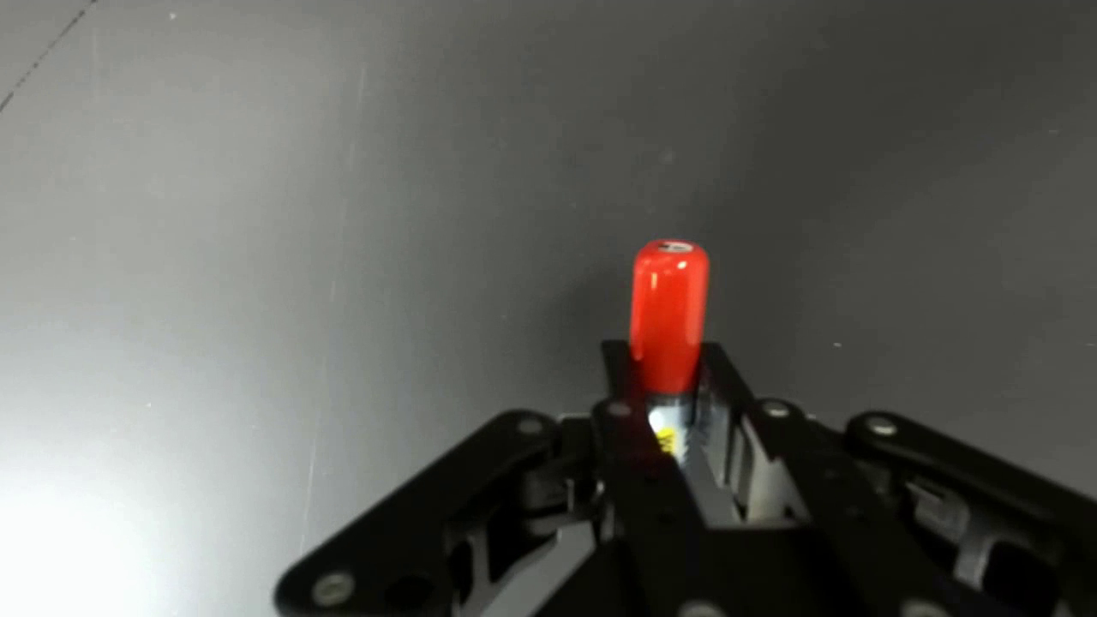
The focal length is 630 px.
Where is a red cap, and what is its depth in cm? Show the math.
Location: (672, 260)
Edge pixels: (662, 394), (673, 240)
Apparent size = sqrt((673 - 662)^2 + (394 - 240)^2) = 154 px
True size ≈ 4.0 cm
Depth = focal length * true size / apparent size = 630 * 4.0 / 154 = 16.4 cm
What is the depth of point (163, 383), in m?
0.189
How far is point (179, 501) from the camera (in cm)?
20.3
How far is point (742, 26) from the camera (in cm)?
17.7
